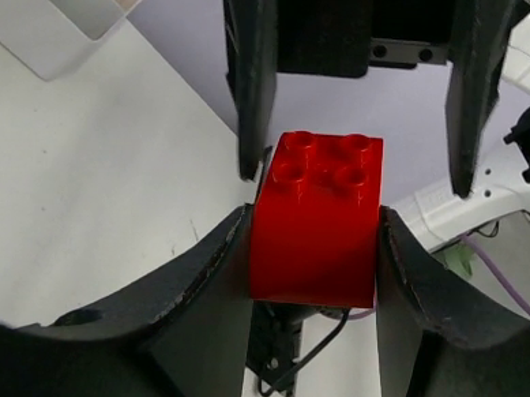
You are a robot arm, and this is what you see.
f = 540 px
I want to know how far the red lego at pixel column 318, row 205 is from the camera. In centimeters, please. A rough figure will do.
13

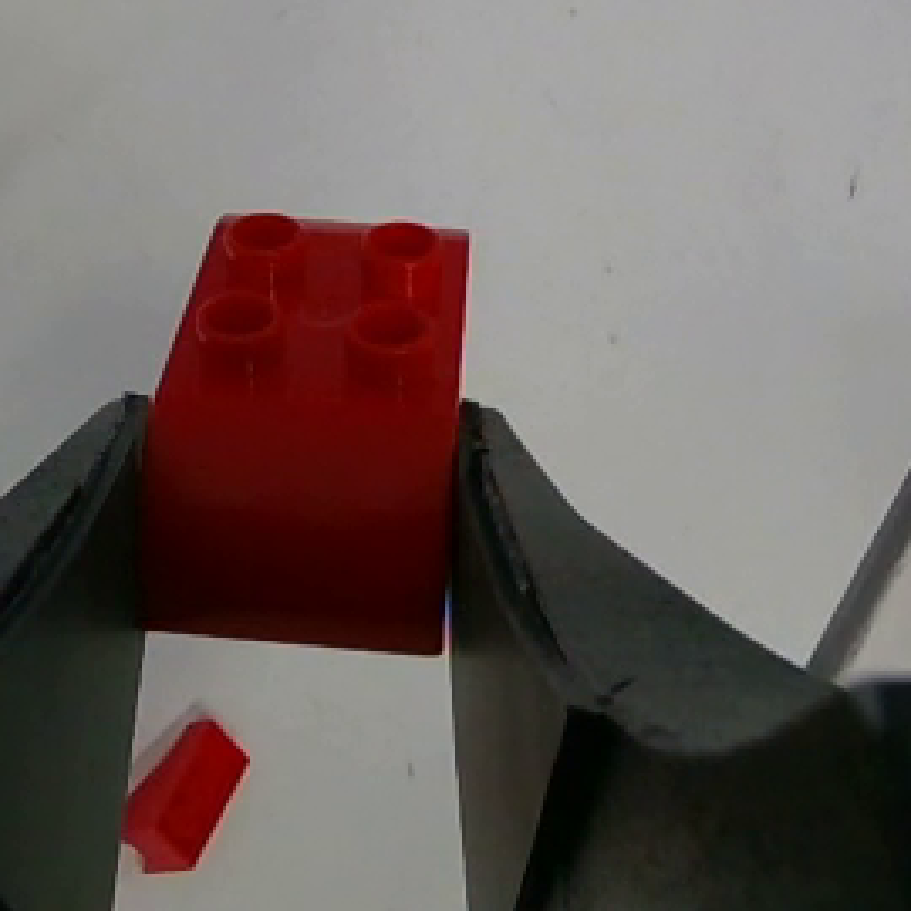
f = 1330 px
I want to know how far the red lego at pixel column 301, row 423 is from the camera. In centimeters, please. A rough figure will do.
13

